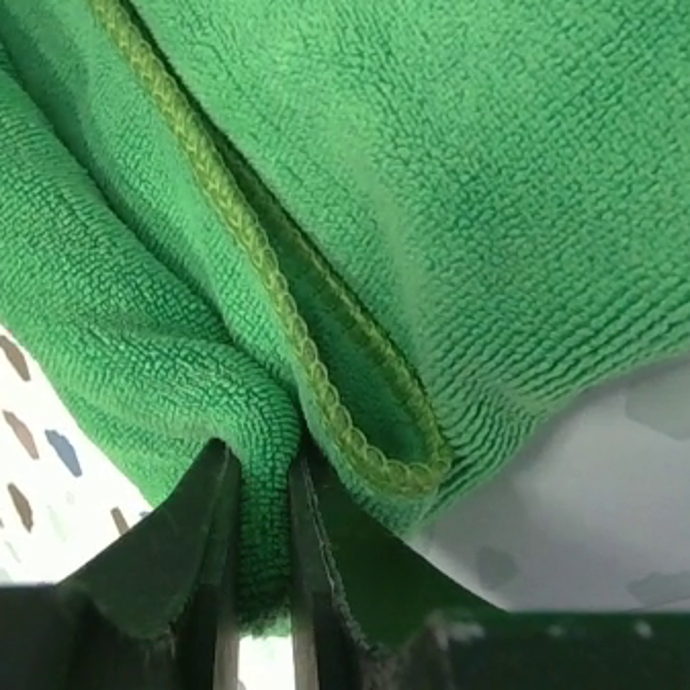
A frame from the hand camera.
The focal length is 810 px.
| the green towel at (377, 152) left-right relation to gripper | right |
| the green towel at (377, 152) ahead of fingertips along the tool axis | 1 centimeter |
